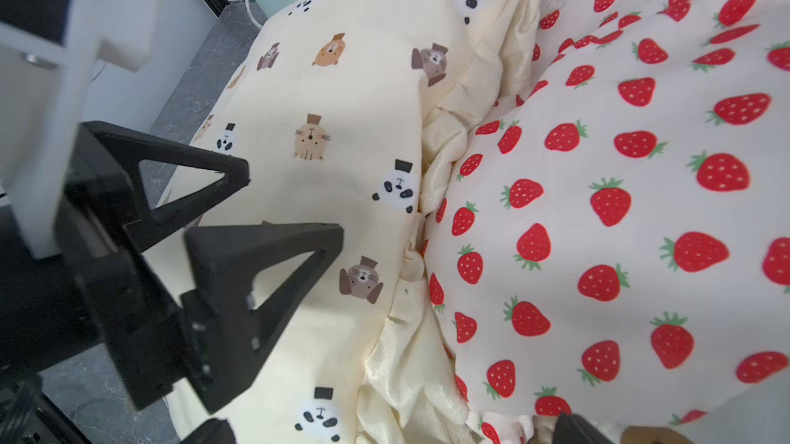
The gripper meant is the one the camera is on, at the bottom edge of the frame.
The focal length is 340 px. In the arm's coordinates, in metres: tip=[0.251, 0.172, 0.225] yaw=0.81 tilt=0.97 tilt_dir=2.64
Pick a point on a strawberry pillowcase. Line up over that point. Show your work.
Strawberry pillowcase: pixel (659, 230)
Going straight down, the gripper lands at: (469, 427)
Gap right in the image ≈ 0.098 m
Gap up in the image ≈ 0.073 m
Image right, in the arm's axes = (cos(yaw), sin(yaw)) = (cos(0.81), sin(0.81)) = (0.689, 0.724)
Image up, in the arm's axes = (-sin(yaw), cos(yaw)) = (-0.724, 0.689)
Move = gap right * image right + gap up * image up = 0.098 * (0.689, 0.724) + 0.073 * (-0.724, 0.689) = (0.015, 0.121) m
Goal = tip + move = (0.251, 0.172) + (0.015, 0.121) = (0.266, 0.293) m
Distance to move = sqrt(0.015^2 + 0.121^2) = 0.122 m
Lined up before the move (within 0.02 m)? 0.122 >= 0.02, so no
